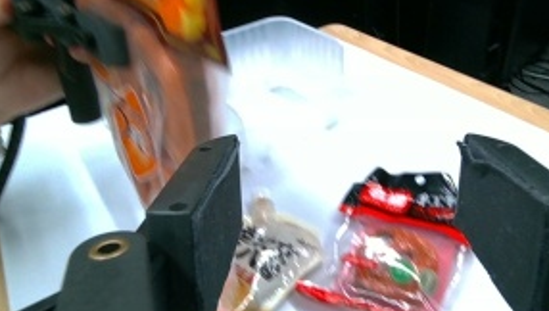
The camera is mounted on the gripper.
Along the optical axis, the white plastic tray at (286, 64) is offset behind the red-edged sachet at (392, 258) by 9 inches.
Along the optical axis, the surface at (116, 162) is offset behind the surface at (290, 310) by 7 inches.
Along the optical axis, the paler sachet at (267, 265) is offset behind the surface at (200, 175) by 9 inches.
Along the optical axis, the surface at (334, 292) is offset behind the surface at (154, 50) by 4 inches.
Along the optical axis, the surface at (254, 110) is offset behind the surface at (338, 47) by 3 inches.
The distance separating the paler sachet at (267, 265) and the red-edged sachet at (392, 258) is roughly 4 inches.
